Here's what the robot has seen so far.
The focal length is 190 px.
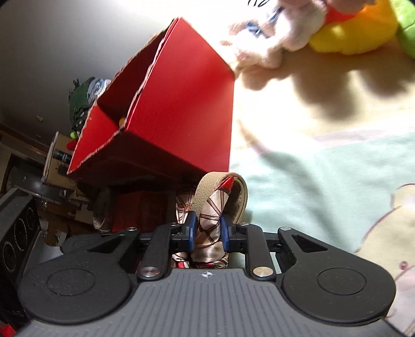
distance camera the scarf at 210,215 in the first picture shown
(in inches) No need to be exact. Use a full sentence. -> The distance between the camera and the scarf at 210,215 in the first picture shown comes out to 5 inches.
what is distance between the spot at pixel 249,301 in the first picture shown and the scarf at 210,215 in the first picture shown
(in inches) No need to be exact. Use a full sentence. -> The spot at pixel 249,301 in the first picture shown and the scarf at 210,215 in the first picture shown are 3 inches apart.
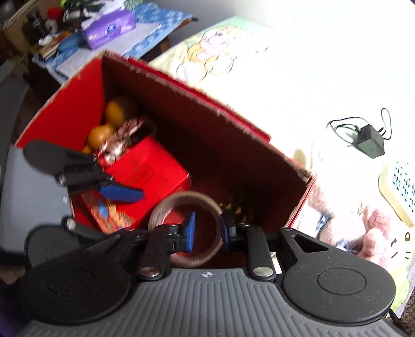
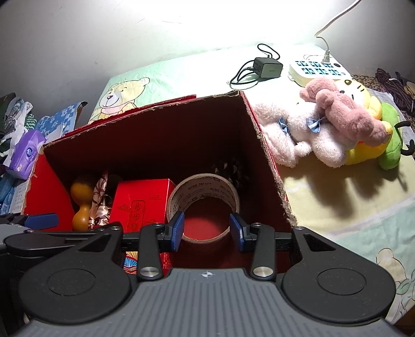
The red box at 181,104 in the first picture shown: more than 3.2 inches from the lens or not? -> yes
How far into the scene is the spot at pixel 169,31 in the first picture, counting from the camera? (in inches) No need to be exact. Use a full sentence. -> From the lens, the spot at pixel 169,31 in the first picture is about 7 inches away.
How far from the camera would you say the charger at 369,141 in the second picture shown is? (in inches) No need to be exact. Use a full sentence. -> The charger at 369,141 in the second picture shown appears at a camera distance of 11 inches.
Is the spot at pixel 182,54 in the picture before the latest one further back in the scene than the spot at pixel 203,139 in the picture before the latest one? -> yes
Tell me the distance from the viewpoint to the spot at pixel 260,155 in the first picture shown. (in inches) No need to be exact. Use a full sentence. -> The spot at pixel 260,155 in the first picture shown sits 8 inches from the camera.
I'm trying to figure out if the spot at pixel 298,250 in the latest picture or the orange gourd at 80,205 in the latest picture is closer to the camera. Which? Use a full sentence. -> Checking the spot at pixel 298,250 in the latest picture against the orange gourd at 80,205 in the latest picture, the one with less depth is the spot at pixel 298,250 in the latest picture.
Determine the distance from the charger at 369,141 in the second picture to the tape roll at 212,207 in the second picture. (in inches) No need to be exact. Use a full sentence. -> The real-world distance between the charger at 369,141 in the second picture and the tape roll at 212,207 in the second picture is approximately 13 inches.
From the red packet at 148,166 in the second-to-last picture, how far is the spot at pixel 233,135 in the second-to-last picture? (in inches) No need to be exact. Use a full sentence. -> The red packet at 148,166 in the second-to-last picture and the spot at pixel 233,135 in the second-to-last picture sit about 5 inches from each other.
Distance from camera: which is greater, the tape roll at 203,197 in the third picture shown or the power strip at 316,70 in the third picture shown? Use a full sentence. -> Comparing the tape roll at 203,197 in the third picture shown with the power strip at 316,70 in the third picture shown, the object at greater depth is the power strip.
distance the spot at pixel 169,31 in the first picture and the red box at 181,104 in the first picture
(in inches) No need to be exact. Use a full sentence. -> The red box at 181,104 in the first picture lies at a distance from the spot at pixel 169,31 in the first picture of about 4 inches.
